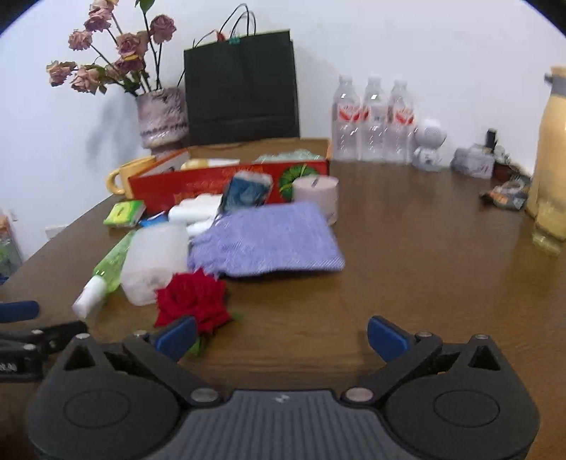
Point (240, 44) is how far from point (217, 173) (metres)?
About 0.34 m.
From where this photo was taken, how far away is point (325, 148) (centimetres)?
About 51 cm.
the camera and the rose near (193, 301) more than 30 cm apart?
No.
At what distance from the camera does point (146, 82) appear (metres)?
Its depth is about 0.46 m.
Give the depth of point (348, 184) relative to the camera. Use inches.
Approximately 18 in.
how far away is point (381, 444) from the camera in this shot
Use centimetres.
Roughly 4 cm from the viewpoint.
